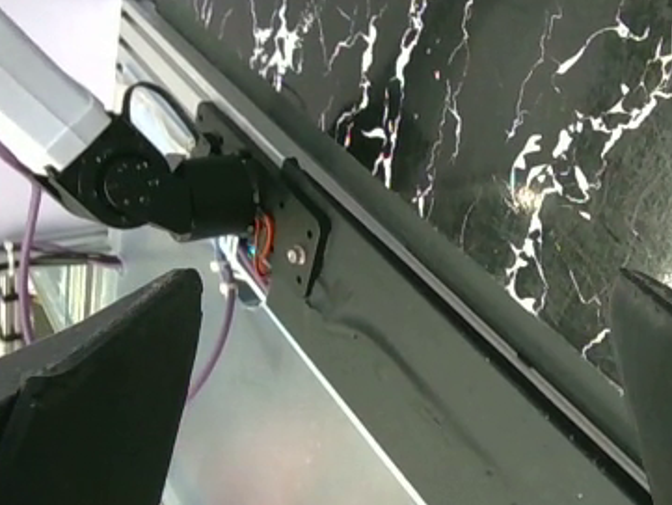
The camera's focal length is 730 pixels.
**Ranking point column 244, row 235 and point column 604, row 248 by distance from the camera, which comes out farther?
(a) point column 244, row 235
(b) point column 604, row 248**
(a)

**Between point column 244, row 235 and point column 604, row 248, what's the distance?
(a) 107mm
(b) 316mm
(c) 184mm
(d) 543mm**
(b)

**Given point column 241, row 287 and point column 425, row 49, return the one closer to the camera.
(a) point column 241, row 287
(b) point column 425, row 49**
(b)

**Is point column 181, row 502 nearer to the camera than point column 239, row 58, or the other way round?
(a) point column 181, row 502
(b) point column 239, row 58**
(b)

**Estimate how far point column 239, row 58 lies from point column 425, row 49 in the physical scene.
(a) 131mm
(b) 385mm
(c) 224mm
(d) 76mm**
(c)

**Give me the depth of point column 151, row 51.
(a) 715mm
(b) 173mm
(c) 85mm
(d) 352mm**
(a)

